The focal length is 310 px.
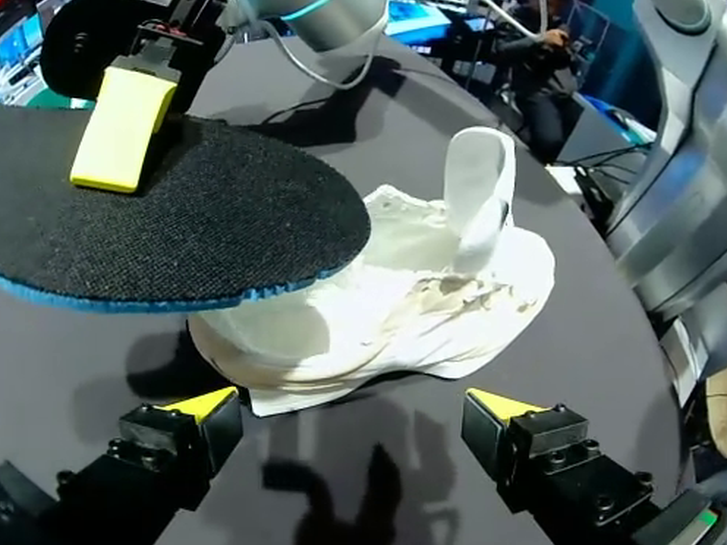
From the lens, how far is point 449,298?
158mm

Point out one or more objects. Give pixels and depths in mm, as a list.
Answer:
- shoe [406,301]: 145 mm
- insole [129,219]: 61 mm

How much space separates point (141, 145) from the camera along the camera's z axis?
0.210ft

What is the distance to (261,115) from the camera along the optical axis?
408mm

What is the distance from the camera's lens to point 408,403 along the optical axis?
21.6cm

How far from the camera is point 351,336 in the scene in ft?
0.49

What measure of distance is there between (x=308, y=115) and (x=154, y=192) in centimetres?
40.2

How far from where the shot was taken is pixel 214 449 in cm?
7.7

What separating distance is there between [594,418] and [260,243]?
0.31 metres

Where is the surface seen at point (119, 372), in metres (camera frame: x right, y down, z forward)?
(-0.215, 0.085, 0.199)

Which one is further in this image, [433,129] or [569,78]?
[569,78]

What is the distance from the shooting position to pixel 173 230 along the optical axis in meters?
0.07

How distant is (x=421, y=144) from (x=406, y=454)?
36.8 centimetres

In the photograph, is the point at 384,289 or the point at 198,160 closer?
the point at 198,160

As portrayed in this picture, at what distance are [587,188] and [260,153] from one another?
38.72 inches

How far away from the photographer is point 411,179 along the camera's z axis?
0.35 meters

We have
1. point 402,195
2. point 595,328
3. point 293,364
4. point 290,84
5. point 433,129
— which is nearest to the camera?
point 293,364

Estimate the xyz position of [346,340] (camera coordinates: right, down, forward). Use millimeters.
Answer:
(-8, 33, 149)
